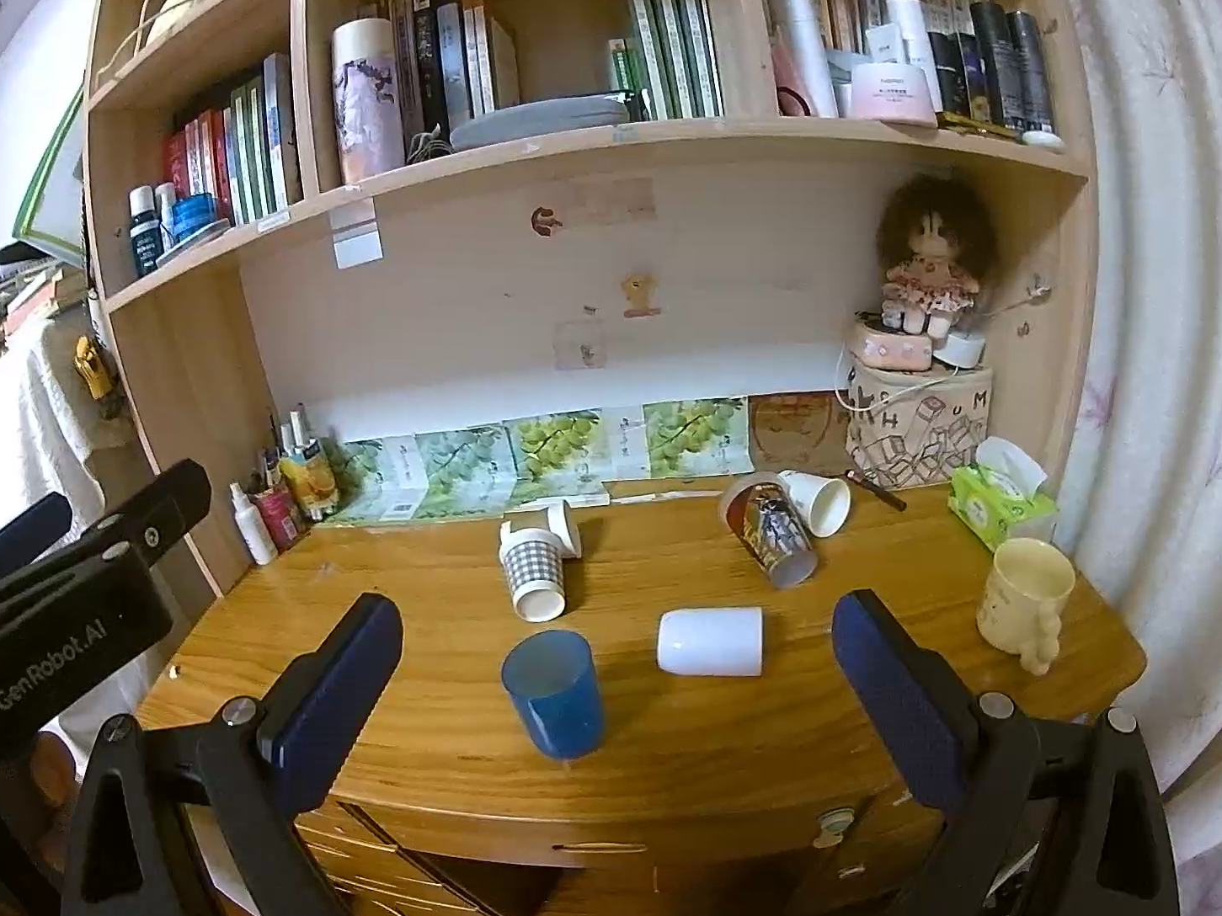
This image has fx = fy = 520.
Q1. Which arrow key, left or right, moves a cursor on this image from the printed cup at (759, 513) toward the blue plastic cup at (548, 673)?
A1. Left

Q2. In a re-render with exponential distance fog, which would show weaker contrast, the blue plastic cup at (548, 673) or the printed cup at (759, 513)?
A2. The printed cup

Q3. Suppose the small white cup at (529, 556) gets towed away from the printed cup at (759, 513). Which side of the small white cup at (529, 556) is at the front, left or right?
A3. Left

